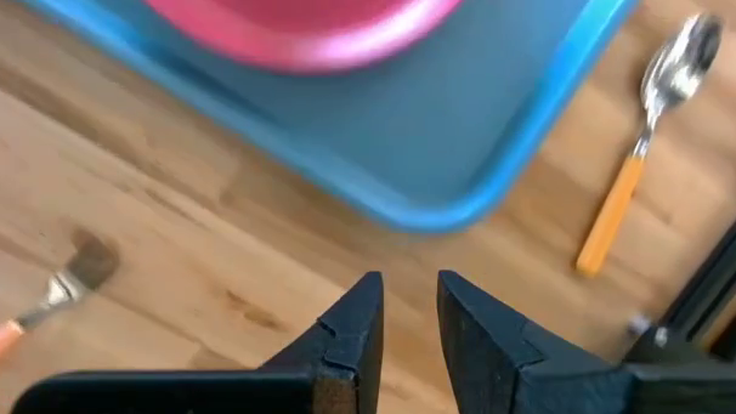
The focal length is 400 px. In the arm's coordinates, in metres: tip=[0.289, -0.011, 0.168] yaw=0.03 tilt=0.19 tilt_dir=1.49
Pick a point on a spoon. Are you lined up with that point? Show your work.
Spoon: pixel (675, 75)
Where the gripper would land: (385, 204)
Error right in the image ≈ 0.213 m
Error up in the image ≈ 0.091 m
Image right, in the arm's axes = (cos(yaw), sin(yaw)) = (cos(0.03), sin(0.03)) = (1.000, 0.030)
Image up, in the arm's axes = (-sin(yaw), cos(yaw)) = (-0.030, 1.000)
Move = error right × image right + error up × image up = 0.213 × (1.000, 0.030) + 0.091 × (-0.030, 1.000) = (0.210, 0.097) m
Target = tip + move = (0.289, -0.011) + (0.210, 0.097) = (0.499, 0.086) m
Length of the move = √(0.210² + 0.097²) = 0.231 m
Lined up (within 0.02 m)? 0.231 ≥ 0.02, so no
